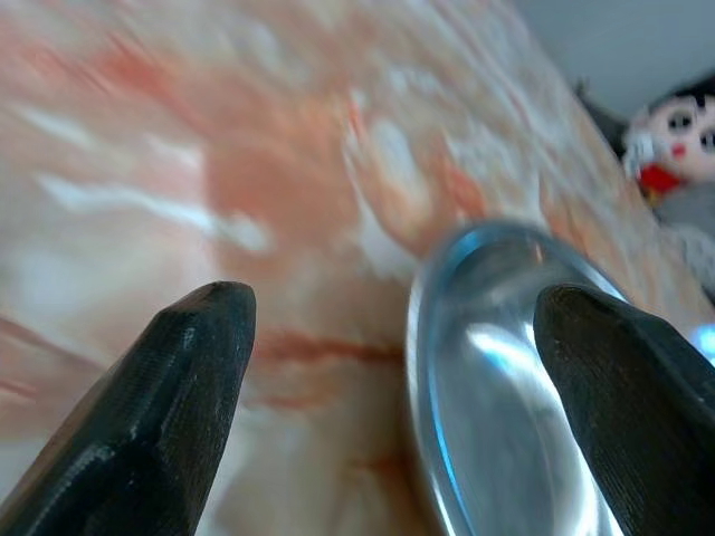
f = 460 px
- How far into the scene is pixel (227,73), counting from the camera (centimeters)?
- 20.7 cm
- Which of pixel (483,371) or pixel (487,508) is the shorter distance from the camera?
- pixel (487,508)
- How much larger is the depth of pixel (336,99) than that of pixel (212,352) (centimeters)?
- 17.1 cm
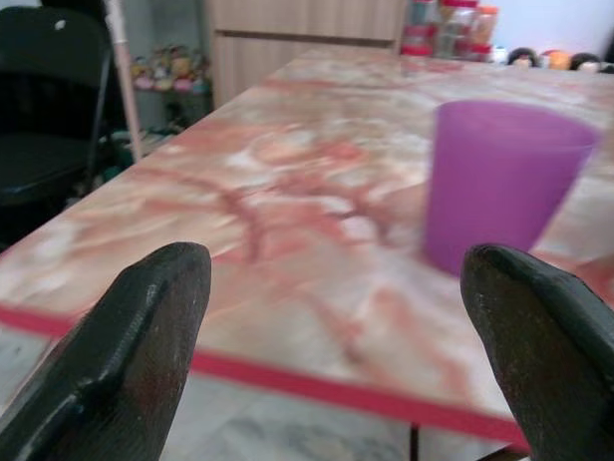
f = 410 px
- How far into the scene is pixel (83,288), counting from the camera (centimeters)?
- 20.1 cm
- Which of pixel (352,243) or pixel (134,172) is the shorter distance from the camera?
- pixel (352,243)
